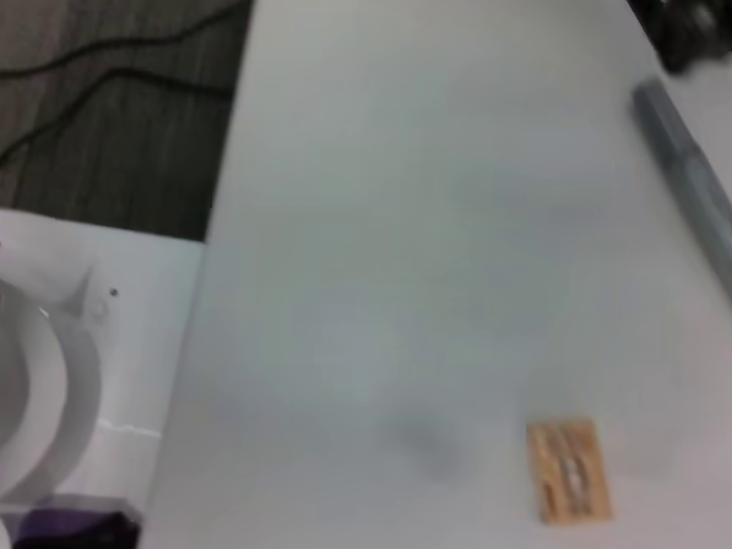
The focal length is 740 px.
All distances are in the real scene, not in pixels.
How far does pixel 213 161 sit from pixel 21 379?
21.89 inches

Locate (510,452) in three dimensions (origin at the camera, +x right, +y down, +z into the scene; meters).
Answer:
(0.051, 0.062, 0.260)

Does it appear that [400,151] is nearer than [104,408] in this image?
Yes

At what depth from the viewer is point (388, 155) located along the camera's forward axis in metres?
0.289

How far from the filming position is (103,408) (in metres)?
0.773

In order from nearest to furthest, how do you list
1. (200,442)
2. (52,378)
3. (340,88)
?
(200,442)
(340,88)
(52,378)

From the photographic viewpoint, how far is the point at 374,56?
0.300 metres

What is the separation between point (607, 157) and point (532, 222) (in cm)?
4.1

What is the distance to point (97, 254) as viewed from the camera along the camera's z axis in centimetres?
81.6

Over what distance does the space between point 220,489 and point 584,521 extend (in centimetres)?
12.2

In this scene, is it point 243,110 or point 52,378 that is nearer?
point 243,110

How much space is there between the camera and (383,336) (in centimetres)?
27.0

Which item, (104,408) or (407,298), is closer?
(407,298)

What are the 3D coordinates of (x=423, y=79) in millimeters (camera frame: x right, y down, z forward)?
(23, -79, 298)

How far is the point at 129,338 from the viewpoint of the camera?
0.795m

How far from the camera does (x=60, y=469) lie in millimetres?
738

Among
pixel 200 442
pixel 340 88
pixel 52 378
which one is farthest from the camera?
pixel 52 378

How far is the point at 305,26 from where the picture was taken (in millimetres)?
303

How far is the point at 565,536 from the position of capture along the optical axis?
25.3 cm

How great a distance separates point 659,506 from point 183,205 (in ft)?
3.278

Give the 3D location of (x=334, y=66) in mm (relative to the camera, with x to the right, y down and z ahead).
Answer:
(-13, -83, 298)

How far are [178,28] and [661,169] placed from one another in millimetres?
1098

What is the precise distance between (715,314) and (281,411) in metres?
0.162
